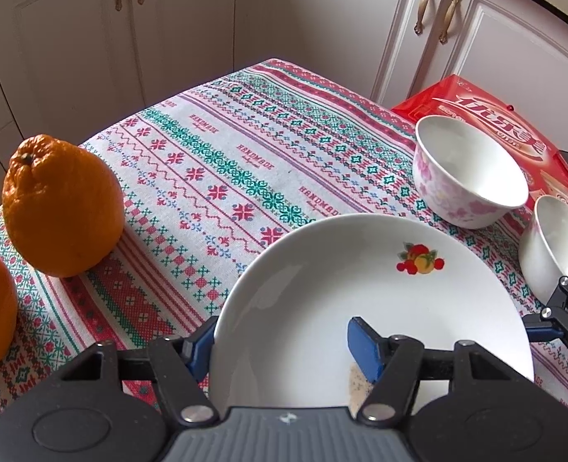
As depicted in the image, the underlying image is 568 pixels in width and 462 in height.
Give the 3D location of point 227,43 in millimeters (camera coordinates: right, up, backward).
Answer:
(-197, 656, -923)

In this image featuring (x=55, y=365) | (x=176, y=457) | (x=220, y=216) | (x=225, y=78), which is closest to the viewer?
(x=176, y=457)

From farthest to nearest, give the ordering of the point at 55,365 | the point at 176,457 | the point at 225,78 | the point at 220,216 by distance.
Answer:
the point at 225,78, the point at 220,216, the point at 55,365, the point at 176,457

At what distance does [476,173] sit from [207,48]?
0.94 meters

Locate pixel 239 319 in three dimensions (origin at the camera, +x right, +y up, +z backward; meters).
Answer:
(-0.020, -0.039, -0.133)

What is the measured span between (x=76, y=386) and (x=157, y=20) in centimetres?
92.3

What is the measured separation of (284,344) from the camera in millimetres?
140

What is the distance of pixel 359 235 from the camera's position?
0.564ft

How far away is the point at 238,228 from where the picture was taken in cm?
21.1

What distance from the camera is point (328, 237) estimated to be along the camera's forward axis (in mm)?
166

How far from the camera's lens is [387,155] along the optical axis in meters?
0.28

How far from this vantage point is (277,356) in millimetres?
136

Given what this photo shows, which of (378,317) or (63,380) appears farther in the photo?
(378,317)

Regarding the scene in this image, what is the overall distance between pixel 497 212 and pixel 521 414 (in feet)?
0.61

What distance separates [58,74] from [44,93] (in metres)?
0.06

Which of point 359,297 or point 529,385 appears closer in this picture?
point 529,385

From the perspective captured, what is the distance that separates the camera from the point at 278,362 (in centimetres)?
13.4

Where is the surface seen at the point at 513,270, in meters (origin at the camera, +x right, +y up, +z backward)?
(0.201, -0.031, -0.214)

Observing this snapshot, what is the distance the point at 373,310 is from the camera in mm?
161

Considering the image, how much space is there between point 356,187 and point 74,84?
30.29 inches

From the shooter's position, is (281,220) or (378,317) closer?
(378,317)

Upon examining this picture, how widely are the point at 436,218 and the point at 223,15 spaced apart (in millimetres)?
966

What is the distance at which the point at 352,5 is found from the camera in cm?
61.9
